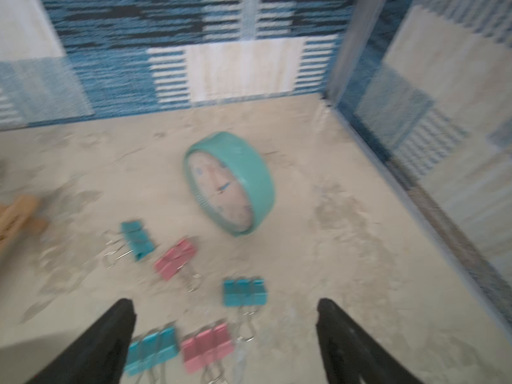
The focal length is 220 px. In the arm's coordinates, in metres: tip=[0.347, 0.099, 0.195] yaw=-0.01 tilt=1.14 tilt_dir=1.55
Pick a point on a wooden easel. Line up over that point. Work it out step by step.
Wooden easel: at (12, 218)
Going straight down, the gripper lands at: (225, 350)
Error right in the image ~ -0.254 m
Error up in the image ~ 0.115 m
Image right, in the arm's axes = (cos(yaw), sin(yaw)) = (cos(-0.01), sin(-0.01)) = (1.000, -0.010)
Image up, in the arm's axes = (-sin(yaw), cos(yaw)) = (0.010, 1.000)
Move = error right * image right + error up * image up = -0.254 * (1.000, -0.010) + 0.115 * (0.010, 1.000) = (-0.253, 0.118) m
Goal = tip + move = (0.347, 0.099) + (-0.253, 0.118) = (0.094, 0.217) m
Length of the move = sqrt((-0.253)**2 + 0.118**2) = 0.279 m
Lined up before moving (within 0.02 m)? 0.279 >= 0.02, so no
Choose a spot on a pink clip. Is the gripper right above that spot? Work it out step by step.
Pink clip: at (208, 346)
Going straight down, the gripper lands at: (225, 350)
Error right in the image ~ -0.017 m
Error up in the image ~ 0.003 m
Image right, in the arm's axes = (cos(yaw), sin(yaw)) = (cos(-0.01), sin(-0.01)) = (1.000, -0.010)
Image up, in the arm's axes = (-sin(yaw), cos(yaw)) = (0.010, 1.000)
Move = error right * image right + error up * image up = -0.017 * (1.000, -0.010) + 0.003 * (0.010, 1.000) = (-0.017, 0.003) m
Goal = tip + move = (0.347, 0.099) + (-0.017, 0.003) = (0.330, 0.102) m
Length of the move = sqrt((-0.017)**2 + 0.003**2) = 0.017 m
Lined up (within 0.02 m)? 0.017 < 0.02, so yes
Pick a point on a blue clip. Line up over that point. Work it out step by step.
Blue clip: at (151, 351)
Going straight down, the gripper lands at: (225, 350)
Error right in the image ~ -0.076 m
Error up in the image ~ -0.002 m
Image right, in the arm's axes = (cos(yaw), sin(yaw)) = (cos(-0.01), sin(-0.01)) = (1.000, -0.010)
Image up, in the arm's axes = (-sin(yaw), cos(yaw)) = (0.010, 1.000)
Move = error right * image right + error up * image up = -0.076 * (1.000, -0.010) + (-0.002) * (0.010, 1.000) = (-0.076, -0.001) m
Goal = tip + move = (0.347, 0.099) + (-0.076, -0.001) = (0.271, 0.098) m
Length of the move = sqrt((-0.076)**2 + (-0.001)**2) = 0.076 m
Lined up before moving (within 0.02 m)? 0.076 >= 0.02, so no
